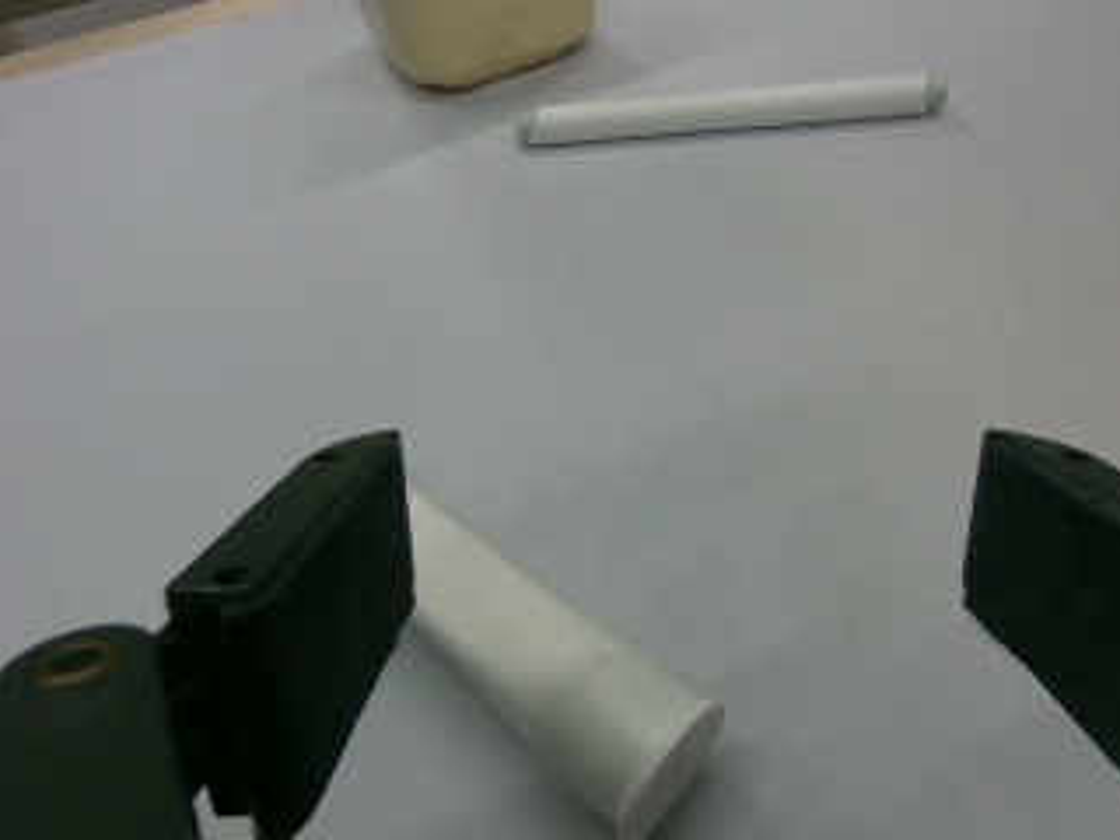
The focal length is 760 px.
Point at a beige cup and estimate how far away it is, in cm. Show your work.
Pixel: (460, 43)
Edge pixels: (383, 43), (575, 43)
Size in pixels = 575 − 383 = 192 px
Real size ≈ 7.4 cm
Distance = focal length × real size ÷ size in pixels = 760 × 7.4 ÷ 192 = 29.3 cm
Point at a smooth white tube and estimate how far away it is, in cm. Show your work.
Pixel: (901, 96)
Edge pixels: (518, 128), (947, 92)
Size in pixels = √((947 − 518)² + (128 − 92)²) = 431 px
Real size ≈ 14.9 cm
Distance = focal length × real size ÷ size in pixels = 760 × 14.9 ÷ 431 = 26.3 cm
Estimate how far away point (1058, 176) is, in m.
0.237
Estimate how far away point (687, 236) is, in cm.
23.3
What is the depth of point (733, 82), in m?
0.287
